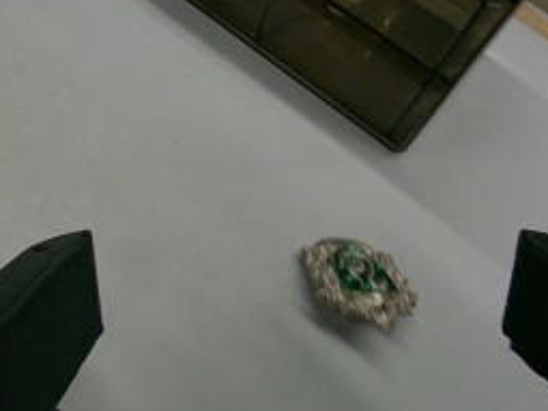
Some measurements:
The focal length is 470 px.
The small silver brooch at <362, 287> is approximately four centimetres in width.
